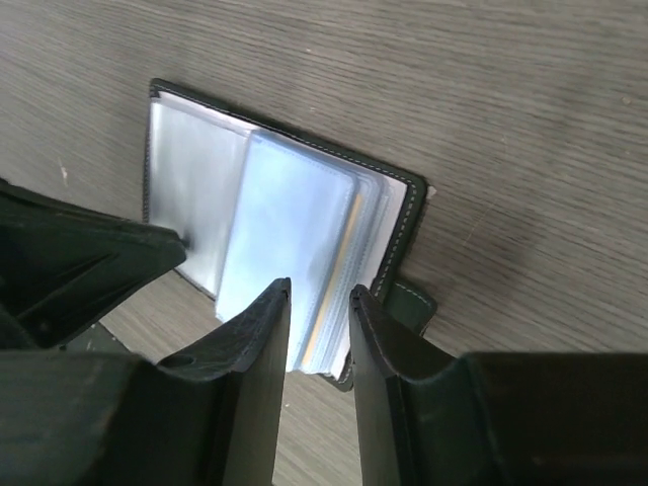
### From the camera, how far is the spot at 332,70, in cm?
15.8

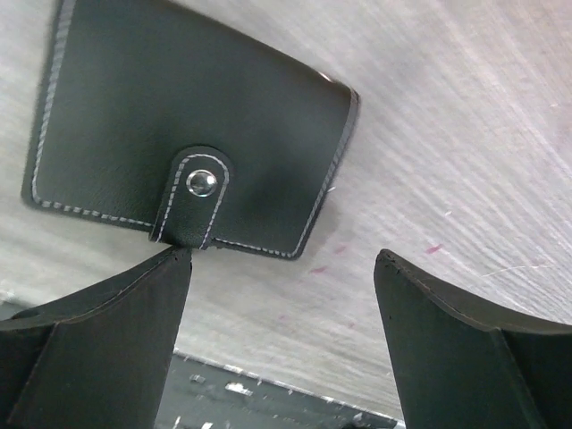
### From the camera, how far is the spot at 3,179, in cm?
12.3

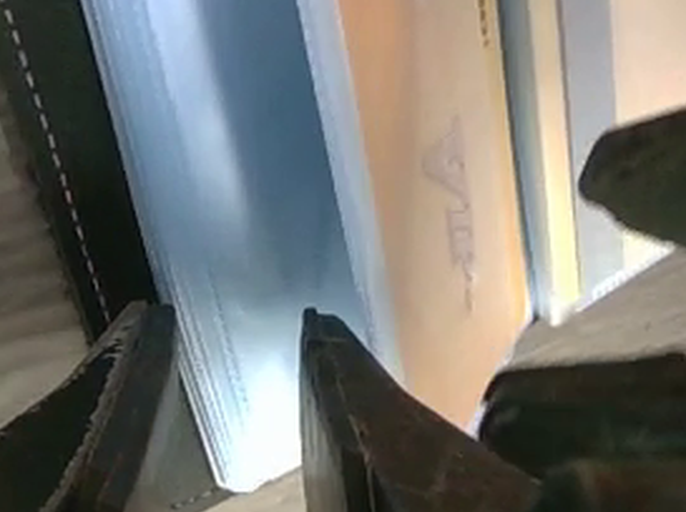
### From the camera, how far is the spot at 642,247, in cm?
20.0

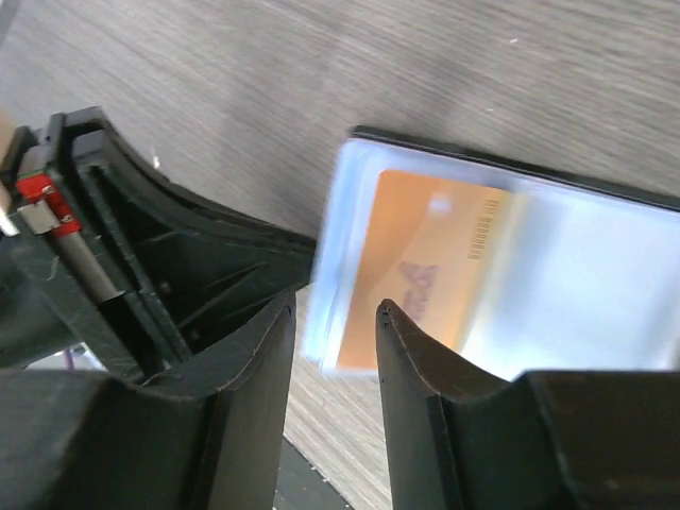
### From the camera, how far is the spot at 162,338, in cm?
16.4

